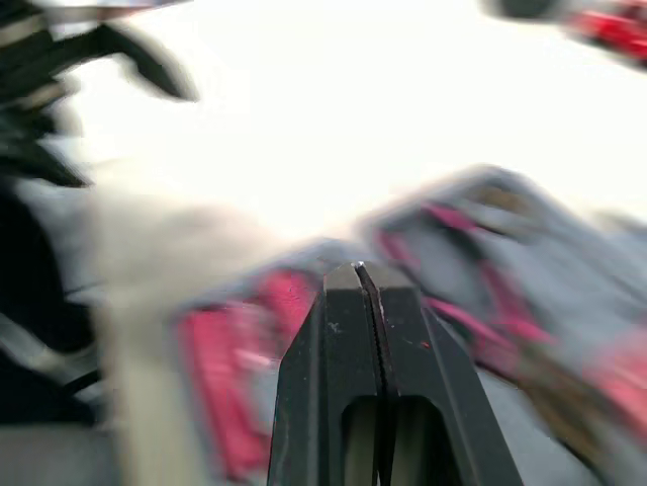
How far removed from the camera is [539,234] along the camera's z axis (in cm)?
24.9

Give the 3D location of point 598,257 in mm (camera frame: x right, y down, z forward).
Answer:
(161, 8, 228)

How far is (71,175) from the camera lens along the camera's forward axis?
7.06 inches

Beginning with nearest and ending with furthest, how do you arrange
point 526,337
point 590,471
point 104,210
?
point 590,471 → point 526,337 → point 104,210

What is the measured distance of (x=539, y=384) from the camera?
0.188m

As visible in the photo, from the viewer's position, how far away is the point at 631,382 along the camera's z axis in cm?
18.3

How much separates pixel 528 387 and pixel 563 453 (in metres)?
0.029

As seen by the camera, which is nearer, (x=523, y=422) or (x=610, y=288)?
(x=523, y=422)

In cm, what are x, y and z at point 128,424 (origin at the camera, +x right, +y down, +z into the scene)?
(-10.2, 9.5, 20.9)

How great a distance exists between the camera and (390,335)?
65 mm

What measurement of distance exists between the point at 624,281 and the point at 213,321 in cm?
22.9

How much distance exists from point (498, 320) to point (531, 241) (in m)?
0.066

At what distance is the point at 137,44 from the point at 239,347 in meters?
0.180

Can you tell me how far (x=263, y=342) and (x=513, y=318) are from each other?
134 mm

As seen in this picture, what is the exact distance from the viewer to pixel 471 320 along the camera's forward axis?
212mm

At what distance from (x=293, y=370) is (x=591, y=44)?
19.75 inches

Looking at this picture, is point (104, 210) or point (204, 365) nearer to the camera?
point (204, 365)

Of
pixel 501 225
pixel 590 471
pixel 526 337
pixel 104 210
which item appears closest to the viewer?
pixel 590 471

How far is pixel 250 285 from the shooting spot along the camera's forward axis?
0.778ft

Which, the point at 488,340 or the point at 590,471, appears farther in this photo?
the point at 488,340

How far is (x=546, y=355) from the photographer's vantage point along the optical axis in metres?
0.196

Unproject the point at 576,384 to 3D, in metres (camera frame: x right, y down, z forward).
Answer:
(0.121, 0.067, 0.187)

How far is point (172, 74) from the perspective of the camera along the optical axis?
22.2cm
